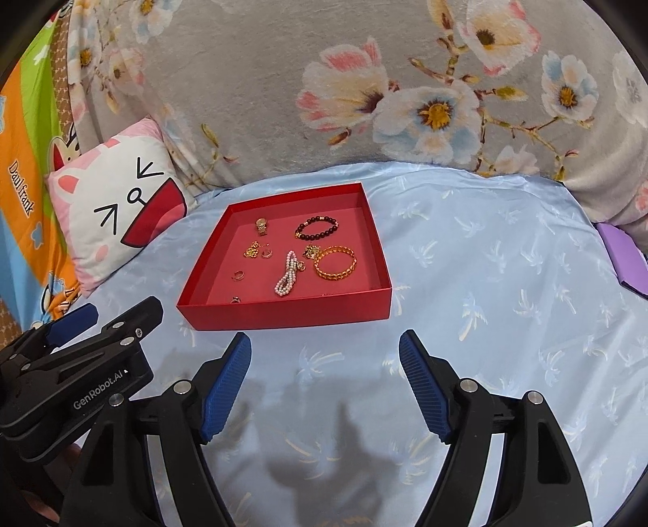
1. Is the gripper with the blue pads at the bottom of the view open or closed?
The gripper is open.
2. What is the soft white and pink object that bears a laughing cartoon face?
A cushion
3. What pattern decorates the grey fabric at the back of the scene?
The grey fabric is decorated with large flowers on leafy branches.
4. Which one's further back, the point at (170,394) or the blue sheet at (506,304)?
The blue sheet at (506,304)
